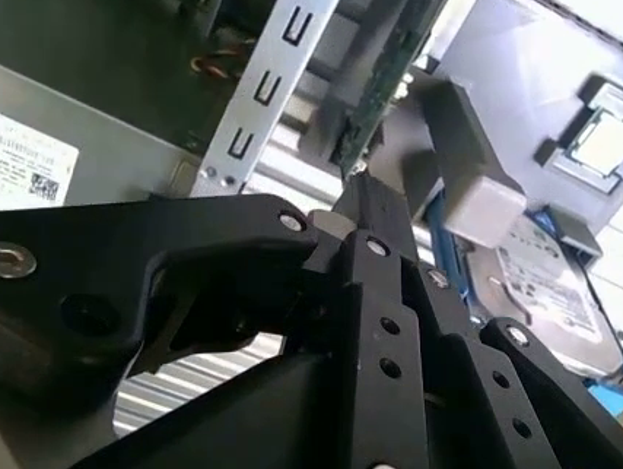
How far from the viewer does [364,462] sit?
6.4cm

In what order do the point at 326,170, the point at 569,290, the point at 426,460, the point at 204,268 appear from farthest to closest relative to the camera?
the point at 326,170 → the point at 569,290 → the point at 204,268 → the point at 426,460

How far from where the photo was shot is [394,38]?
0.304 meters

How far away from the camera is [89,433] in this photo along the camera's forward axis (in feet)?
0.232

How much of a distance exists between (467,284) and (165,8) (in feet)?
0.739

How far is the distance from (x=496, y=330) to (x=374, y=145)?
0.222 metres

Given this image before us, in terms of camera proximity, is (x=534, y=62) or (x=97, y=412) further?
(x=534, y=62)

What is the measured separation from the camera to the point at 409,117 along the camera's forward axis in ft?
1.181

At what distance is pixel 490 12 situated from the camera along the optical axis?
1.051ft

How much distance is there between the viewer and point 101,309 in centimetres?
7.5

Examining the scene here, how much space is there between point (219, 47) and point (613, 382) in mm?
269

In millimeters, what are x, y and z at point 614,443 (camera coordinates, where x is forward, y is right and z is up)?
(91, 49, -34)

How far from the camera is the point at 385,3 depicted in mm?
328

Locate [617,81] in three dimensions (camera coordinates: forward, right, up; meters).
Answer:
(0.335, 0.186, 0.093)

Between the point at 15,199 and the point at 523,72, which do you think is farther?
the point at 523,72

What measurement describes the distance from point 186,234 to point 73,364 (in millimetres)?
32

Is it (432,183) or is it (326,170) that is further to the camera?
(326,170)

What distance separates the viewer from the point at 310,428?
0.076 metres

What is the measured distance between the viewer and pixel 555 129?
0.355 meters

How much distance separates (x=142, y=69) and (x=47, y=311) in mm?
204

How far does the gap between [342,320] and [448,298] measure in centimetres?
3.3

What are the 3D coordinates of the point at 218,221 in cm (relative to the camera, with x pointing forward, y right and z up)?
(10.2, -1.6, 0.2)

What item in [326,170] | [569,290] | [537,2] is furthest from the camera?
[326,170]
